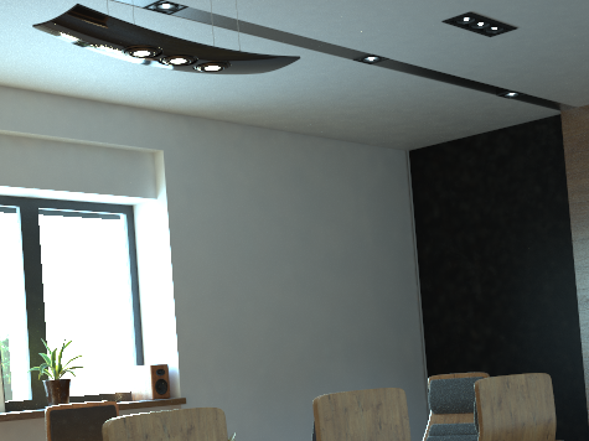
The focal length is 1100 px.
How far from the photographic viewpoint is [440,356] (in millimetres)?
12541

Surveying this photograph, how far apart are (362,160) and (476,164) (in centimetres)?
128

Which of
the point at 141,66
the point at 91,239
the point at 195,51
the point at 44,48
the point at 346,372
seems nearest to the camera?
the point at 195,51

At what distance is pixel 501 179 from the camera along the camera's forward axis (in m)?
12.1

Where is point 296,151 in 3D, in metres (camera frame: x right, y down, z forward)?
(0.03, -0.72, 11.65)

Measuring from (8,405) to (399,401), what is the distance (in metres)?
6.67

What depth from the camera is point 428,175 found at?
12.8 meters

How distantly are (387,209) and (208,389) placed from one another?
346 cm

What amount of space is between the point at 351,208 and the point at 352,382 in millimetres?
1917

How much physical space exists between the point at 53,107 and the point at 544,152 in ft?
17.1

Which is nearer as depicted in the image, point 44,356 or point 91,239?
point 44,356

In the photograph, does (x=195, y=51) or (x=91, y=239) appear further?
(x=91, y=239)

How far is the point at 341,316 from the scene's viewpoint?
38.6 feet

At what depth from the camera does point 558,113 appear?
38.1 ft

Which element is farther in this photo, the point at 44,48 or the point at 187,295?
the point at 187,295

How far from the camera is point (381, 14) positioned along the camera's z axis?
802cm

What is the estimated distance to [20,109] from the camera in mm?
9272

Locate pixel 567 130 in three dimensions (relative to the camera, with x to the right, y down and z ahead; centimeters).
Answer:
(284, -93, 1147)

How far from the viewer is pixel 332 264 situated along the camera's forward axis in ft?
38.7

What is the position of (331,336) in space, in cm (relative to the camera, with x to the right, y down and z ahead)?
(40, 123, 1161)

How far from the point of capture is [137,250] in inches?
414

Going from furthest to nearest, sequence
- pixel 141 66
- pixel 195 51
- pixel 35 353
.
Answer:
pixel 35 353, pixel 141 66, pixel 195 51

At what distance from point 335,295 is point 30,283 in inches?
136
